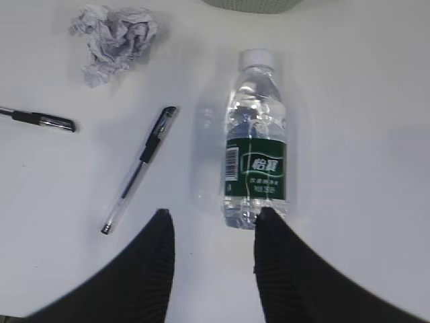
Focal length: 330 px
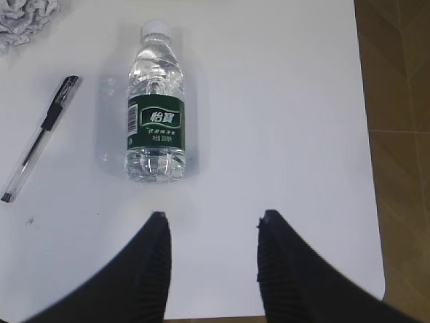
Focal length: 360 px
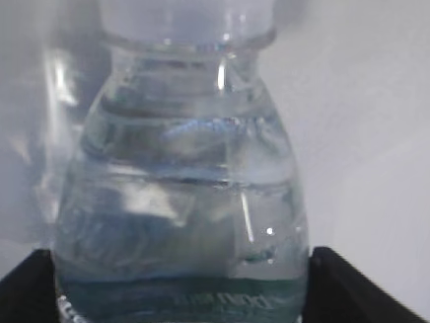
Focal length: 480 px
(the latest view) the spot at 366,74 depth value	145 millimetres
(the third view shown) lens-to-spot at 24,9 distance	106 millimetres
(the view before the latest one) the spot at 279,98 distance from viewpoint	445 millimetres
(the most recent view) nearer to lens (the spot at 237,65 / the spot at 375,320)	the spot at 375,320
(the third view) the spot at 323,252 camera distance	114 millimetres
